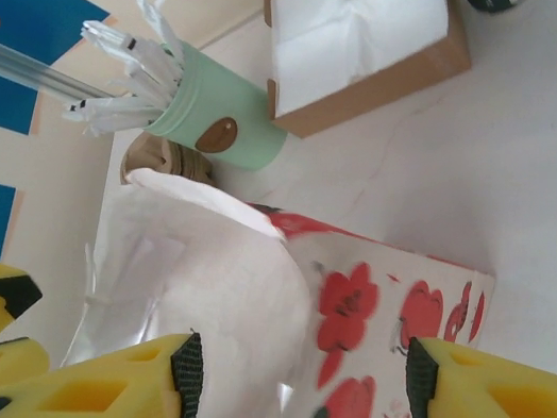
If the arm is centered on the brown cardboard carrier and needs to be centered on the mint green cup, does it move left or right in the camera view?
left
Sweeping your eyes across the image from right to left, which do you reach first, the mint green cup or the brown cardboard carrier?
the brown cardboard carrier
